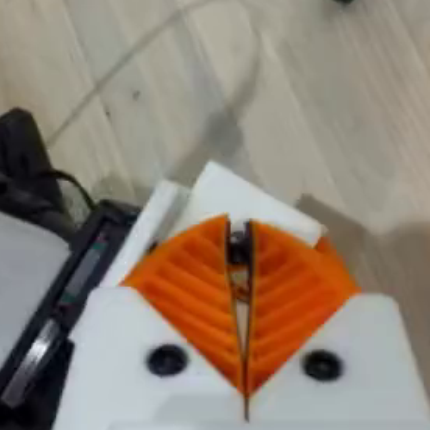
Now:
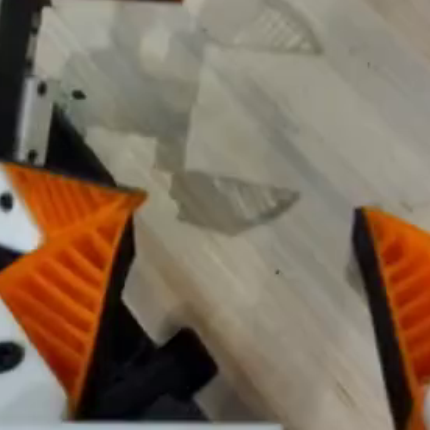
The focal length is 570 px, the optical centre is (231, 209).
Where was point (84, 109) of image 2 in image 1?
hidden
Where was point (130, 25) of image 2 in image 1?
[191, 172]
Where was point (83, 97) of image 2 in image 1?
hidden
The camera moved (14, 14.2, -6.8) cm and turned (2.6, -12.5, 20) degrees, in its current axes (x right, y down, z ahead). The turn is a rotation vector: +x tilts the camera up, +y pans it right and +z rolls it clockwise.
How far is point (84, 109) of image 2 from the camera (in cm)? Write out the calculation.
In image 1: hidden, so can't triangulate
Depth by eye: about 50.9 cm
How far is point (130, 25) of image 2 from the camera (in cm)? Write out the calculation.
In image 1: (191, 172)
Lens distortion: small
Without the rotation = (191, 172) rotated by (-2.6, 12.5, -20) degrees = (308, 192)
Parallax in x = 308 - 130 = 178 px
Pixels from centre = 308 - 231 = 77 px
Depth = (focal length * move right - pixels from centre * move ahead) / parallax = (570 * 14 - 77 * (-6.8)) / 178 = (7980 - (-523.6)) / 178 = 8503.6 / 178 = 47.8 cm
